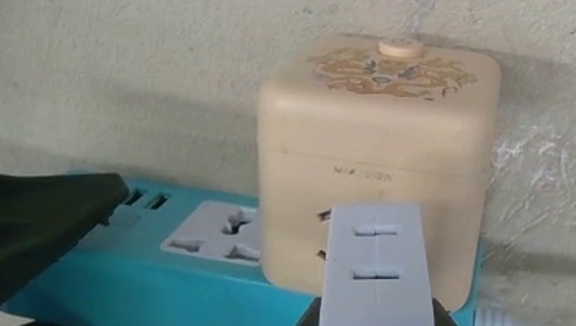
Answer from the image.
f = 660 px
Which of point (554,2) and point (394,131) is at the greater distance from the camera? Return JSON.
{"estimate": "point (554,2)"}

What depth would a depth sensor at the camera report for point (290,273) (mm)? Return JSON.
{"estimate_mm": 173}

What depth would a depth sensor at the camera report for point (162,266) (mm)? Return JSON.
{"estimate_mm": 202}

Quick one: how much further out is point (120,155) than point (216,261) (mm)? Return JSON.
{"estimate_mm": 48}

How much distance separates the camera from point (302,197) (mm)? Return JSON.
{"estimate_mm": 162}

Point (394,131) is how far from point (554,2) (mm)? Return JSON.
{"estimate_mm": 69}

